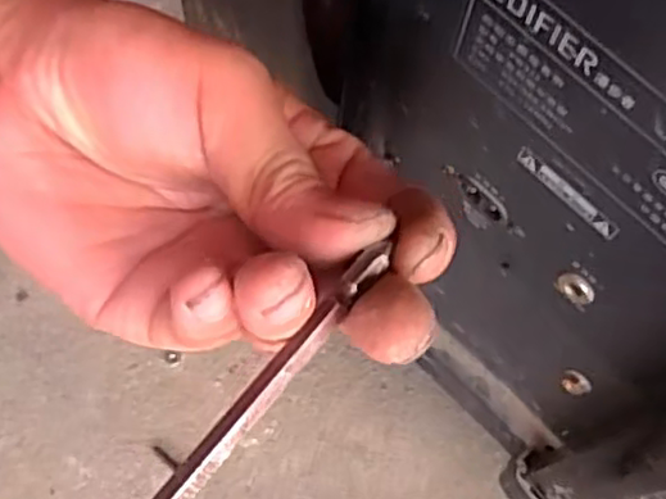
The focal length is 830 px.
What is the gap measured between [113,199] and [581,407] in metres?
0.20

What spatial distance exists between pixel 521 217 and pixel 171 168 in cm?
10.8

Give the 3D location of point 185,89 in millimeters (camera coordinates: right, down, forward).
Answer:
(-34, -36, 196)

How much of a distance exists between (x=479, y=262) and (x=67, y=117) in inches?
5.94

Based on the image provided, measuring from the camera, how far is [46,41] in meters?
0.21

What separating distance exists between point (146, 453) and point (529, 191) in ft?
0.94

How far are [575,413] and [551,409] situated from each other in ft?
0.05

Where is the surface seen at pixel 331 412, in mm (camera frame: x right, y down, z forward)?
(-1, 91, 452)

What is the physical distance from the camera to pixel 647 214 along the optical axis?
0.676ft

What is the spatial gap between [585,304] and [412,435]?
0.22m

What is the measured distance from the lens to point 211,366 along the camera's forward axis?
0.46 meters

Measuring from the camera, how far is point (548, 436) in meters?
0.35

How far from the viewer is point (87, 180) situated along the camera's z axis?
0.699 feet

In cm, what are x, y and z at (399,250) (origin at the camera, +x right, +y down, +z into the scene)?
(1.4, 0.1, 18.0)

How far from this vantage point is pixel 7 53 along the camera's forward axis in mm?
215

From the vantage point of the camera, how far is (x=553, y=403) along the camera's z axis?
33.7cm

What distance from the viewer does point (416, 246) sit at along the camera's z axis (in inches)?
7.03

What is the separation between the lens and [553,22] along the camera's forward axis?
0.19 meters
